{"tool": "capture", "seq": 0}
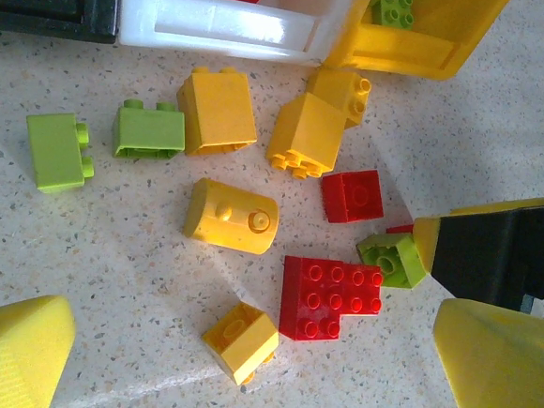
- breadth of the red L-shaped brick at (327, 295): 0.05m
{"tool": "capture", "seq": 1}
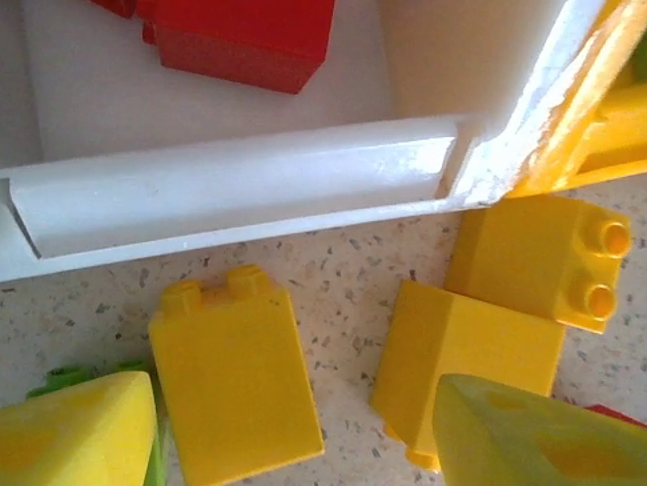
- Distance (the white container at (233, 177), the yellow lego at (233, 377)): 0.04m
